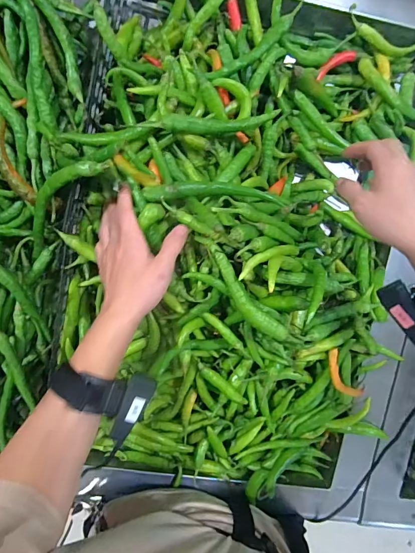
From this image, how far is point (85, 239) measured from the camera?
0.506 m

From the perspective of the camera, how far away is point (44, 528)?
1.043 ft

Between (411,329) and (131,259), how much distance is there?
0.301 meters

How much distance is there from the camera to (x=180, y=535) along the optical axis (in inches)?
16.23

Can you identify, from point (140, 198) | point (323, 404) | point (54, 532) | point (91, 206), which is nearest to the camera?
point (54, 532)

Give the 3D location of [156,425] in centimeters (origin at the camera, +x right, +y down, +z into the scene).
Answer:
(-7.7, 22.6, 55.8)

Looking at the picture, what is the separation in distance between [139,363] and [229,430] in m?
0.190

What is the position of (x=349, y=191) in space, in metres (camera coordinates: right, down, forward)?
(0.152, -0.091, 0.395)

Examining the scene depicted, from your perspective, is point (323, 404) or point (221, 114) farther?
point (323, 404)

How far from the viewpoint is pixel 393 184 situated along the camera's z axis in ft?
1.185

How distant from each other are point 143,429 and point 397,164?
19.31 inches

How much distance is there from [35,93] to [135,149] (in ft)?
0.449

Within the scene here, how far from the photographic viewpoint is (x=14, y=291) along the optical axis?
0.481 m

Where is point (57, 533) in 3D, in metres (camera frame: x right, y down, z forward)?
(-0.134, 0.230, 0.329)

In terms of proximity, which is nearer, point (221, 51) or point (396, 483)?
point (221, 51)

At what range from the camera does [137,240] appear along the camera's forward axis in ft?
1.338

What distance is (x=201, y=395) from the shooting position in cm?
53.9

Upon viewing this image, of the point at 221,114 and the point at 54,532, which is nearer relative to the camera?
the point at 54,532

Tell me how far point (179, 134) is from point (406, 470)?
2.166 feet

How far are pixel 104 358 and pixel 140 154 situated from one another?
0.843 ft

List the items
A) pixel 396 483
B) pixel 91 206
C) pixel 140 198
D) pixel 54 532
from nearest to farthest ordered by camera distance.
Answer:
pixel 54 532 → pixel 140 198 → pixel 91 206 → pixel 396 483

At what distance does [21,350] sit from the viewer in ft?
1.658

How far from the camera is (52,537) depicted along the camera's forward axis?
323mm
